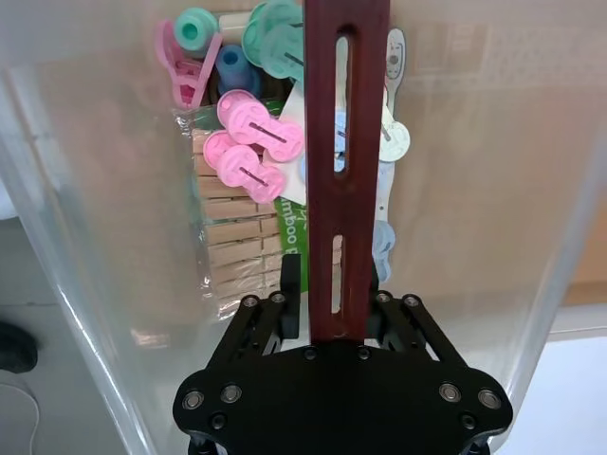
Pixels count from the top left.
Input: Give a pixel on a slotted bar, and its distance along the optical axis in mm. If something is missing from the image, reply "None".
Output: column 365, row 114, 106 mm
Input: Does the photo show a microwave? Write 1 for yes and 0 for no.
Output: 0
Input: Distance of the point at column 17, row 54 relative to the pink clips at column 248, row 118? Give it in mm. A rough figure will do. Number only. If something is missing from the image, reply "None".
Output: 149
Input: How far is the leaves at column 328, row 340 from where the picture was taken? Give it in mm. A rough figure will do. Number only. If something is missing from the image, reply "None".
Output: None
